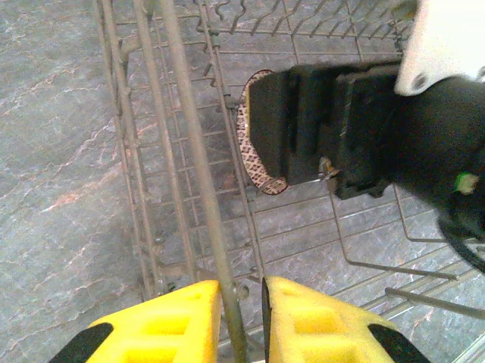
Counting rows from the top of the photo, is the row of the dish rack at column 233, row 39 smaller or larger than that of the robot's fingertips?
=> smaller
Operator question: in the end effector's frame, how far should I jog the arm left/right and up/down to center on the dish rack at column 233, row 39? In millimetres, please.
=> left 14 mm; up 71 mm
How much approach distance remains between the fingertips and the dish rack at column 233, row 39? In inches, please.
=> approximately 14.0 in
